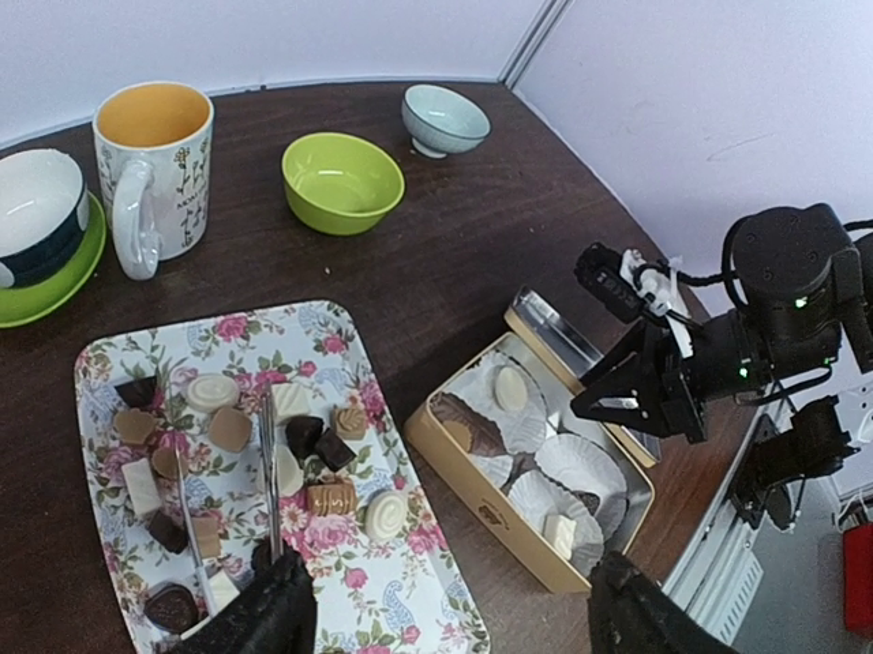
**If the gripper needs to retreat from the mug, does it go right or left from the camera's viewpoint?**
right

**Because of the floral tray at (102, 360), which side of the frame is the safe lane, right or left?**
right

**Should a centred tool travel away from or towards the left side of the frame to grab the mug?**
towards

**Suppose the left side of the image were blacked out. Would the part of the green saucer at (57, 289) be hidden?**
yes

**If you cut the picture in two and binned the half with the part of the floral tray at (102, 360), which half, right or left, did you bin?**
left

